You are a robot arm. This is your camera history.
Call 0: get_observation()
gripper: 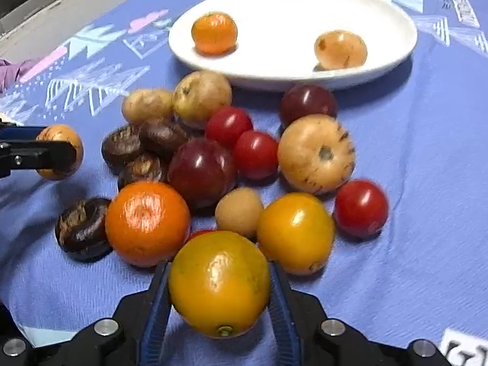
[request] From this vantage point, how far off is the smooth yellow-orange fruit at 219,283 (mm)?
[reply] Its depth is about 96mm.
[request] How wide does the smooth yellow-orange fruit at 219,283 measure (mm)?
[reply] It measures about 37mm.
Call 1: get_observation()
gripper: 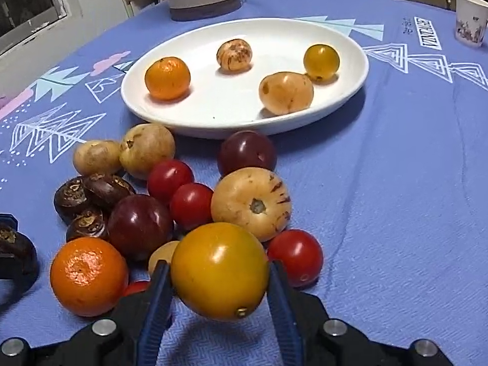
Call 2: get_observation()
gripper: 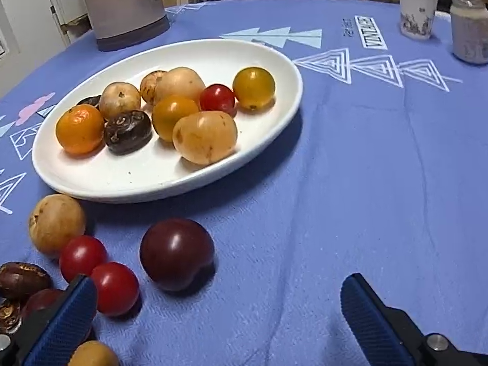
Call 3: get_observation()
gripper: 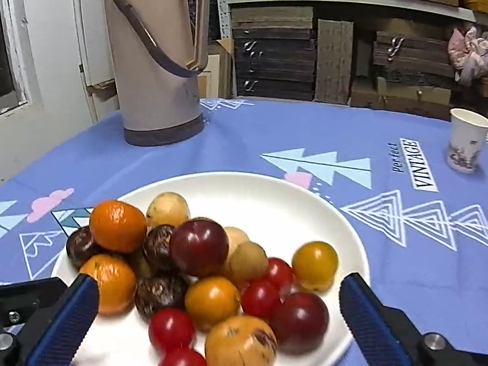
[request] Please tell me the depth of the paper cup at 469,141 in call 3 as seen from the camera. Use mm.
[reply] I'd estimate 335mm.
